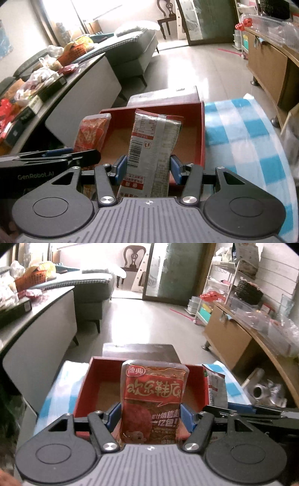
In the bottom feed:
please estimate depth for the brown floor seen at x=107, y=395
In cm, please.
I'd estimate 31.2 cm.
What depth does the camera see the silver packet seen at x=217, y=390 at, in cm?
18.4 cm.
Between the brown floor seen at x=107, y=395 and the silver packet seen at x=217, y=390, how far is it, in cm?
roughly 23.6 cm
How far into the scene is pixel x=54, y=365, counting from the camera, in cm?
Approximately 50.2 cm.
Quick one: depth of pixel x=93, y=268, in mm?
That's 853 mm.
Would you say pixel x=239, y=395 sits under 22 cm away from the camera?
Nope.
